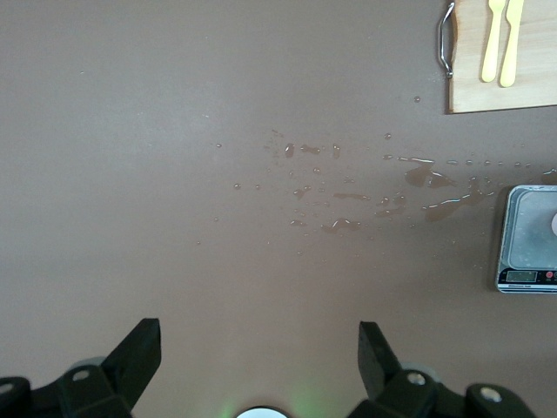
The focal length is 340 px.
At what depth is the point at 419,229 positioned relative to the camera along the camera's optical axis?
62.8cm

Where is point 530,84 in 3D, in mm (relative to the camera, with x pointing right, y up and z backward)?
(414, 212, -556)

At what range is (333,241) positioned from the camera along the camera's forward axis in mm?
636

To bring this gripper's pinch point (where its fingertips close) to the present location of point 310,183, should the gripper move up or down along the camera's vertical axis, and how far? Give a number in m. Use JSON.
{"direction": "up", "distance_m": 0.116}

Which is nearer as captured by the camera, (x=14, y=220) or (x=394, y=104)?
(x=394, y=104)

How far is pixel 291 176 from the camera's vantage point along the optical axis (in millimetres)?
612

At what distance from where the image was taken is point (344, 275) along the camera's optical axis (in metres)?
0.650

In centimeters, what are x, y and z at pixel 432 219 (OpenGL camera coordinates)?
(28.0, -1.3, -62.4)

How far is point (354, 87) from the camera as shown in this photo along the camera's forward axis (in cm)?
57.9

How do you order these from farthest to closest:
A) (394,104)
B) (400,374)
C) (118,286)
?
(118,286), (394,104), (400,374)

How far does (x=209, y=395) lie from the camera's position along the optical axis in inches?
28.00

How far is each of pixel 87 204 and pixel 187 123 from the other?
0.246m

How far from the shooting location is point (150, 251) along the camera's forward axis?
647 millimetres

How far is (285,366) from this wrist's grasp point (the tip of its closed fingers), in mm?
587

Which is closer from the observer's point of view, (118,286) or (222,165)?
(222,165)

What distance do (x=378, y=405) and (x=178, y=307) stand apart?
64.3cm

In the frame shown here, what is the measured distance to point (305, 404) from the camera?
711 mm

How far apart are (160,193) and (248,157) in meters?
0.178

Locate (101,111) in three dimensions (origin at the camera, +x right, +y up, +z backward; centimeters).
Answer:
(-31.9, 17.9, -59.5)

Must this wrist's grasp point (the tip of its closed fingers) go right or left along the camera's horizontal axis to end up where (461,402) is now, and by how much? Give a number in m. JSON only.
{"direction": "right", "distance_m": 0.064}

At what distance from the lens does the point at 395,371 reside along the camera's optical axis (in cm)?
11.4

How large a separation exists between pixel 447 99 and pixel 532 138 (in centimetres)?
16.8

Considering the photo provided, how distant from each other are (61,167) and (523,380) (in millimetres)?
1000

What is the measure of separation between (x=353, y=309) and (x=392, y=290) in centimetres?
8.5

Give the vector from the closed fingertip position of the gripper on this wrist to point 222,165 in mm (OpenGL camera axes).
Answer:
(-96, 148, -446)

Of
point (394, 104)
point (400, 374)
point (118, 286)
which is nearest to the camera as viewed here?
point (400, 374)

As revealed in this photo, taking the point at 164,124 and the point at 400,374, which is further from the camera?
the point at 164,124
